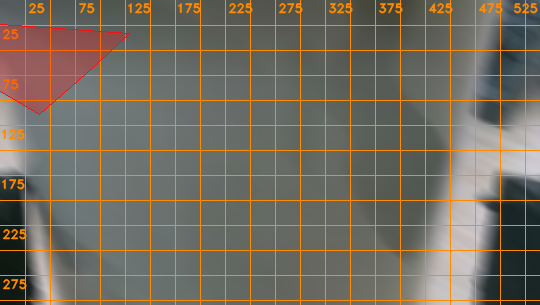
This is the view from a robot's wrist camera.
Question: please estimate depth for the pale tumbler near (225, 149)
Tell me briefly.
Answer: 0.085 meters, roughly.

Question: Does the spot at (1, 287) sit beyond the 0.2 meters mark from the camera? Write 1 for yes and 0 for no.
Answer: 0

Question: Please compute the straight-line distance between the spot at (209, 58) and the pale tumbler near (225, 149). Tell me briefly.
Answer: About 0.014 meters, straight-line.

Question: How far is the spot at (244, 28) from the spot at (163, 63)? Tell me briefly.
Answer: Just about 0.012 meters.

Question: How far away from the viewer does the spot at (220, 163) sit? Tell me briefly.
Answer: Somewhere near 0.086 meters.

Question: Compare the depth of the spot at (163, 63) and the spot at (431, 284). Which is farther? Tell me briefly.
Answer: Probably the spot at (431, 284).

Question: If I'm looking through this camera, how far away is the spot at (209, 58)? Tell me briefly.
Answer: Its depth is about 0.078 meters.

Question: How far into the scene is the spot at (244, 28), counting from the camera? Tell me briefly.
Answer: It's about 0.076 meters away.

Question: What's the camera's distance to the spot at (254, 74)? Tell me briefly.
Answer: Its depth is about 0.080 meters.

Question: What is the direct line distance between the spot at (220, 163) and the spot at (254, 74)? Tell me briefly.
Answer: I'd say 0.014 meters.

